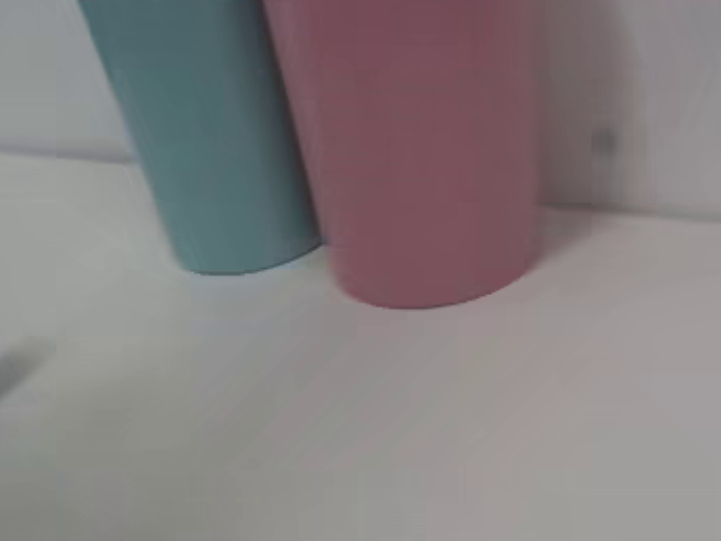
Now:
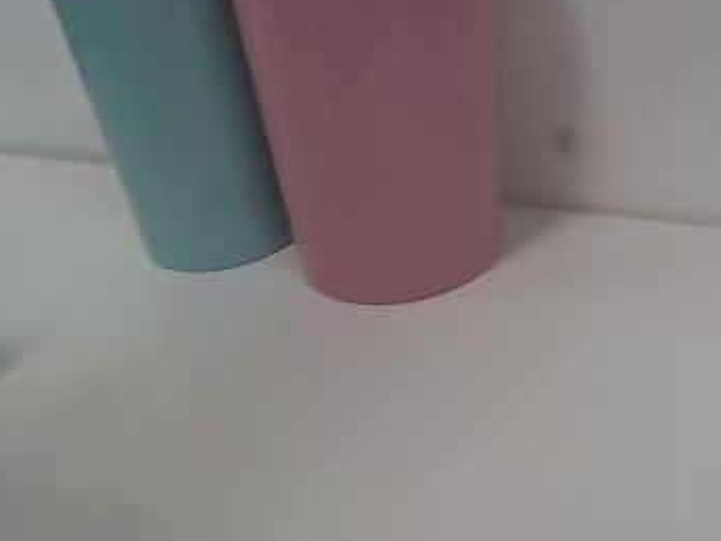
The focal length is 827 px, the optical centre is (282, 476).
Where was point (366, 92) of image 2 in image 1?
[400, 90]
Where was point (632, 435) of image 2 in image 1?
[679, 448]
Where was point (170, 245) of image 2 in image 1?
[196, 248]
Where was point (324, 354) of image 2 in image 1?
[355, 360]
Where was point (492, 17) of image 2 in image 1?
[531, 11]
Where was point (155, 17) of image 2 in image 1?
[182, 15]
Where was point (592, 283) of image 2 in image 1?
[634, 287]
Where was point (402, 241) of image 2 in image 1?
[435, 244]
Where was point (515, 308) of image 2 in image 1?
[553, 313]
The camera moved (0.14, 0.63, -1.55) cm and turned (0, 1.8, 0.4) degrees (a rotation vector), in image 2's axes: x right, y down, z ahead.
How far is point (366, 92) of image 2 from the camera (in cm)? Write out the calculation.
Same point in image 1: (400, 90)
Lens distortion: small
Corrected for the turn = (400, 90) rotated by (0, -1.8, -0.4) degrees = (371, 91)
Shift in x = 371 − 366 = 5 px, too small to triangulate
Depth by eye ≈ 46.8 cm
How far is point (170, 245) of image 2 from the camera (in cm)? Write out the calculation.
Same point in image 1: (196, 248)
Lens distortion: small
Corrected for the turn = (196, 248) rotated by (0, -1.8, -0.4) degrees = (168, 248)
Shift in y = 248 − 245 = 3 px, too small to triangulate
Depth by eye ≈ 65.2 cm
